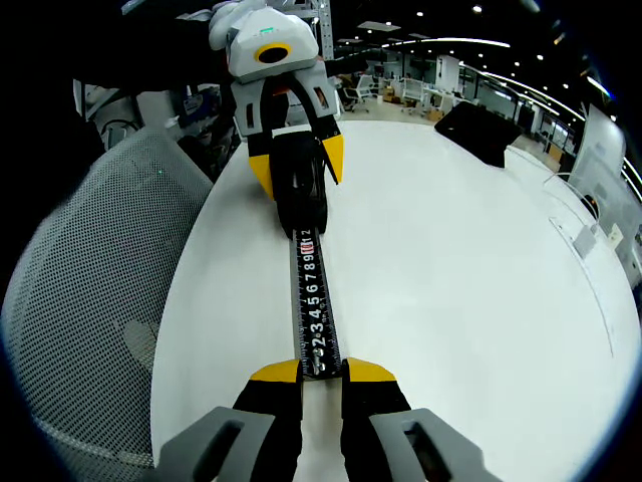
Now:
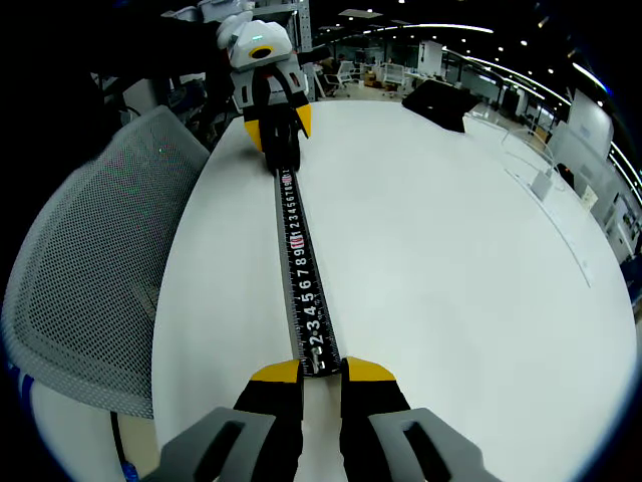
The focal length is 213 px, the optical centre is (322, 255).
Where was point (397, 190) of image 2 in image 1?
[450, 267]
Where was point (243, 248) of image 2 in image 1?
[248, 356]
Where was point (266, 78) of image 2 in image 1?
[281, 93]
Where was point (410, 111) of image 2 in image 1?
[446, 139]
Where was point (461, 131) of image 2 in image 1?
[501, 166]
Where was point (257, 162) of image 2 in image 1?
[267, 208]
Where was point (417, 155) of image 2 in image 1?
[465, 205]
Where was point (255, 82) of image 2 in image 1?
[265, 99]
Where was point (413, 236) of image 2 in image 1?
[467, 344]
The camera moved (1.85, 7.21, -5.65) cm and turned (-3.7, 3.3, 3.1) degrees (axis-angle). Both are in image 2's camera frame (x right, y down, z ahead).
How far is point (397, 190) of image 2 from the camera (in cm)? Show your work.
Same point in image 1: (450, 267)
Lens distortion: too large to triangulate
Depth: about 23.5 cm
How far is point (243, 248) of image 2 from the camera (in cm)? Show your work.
Same point in image 1: (248, 356)
Lens distortion: too large to triangulate
Depth: about 19.0 cm
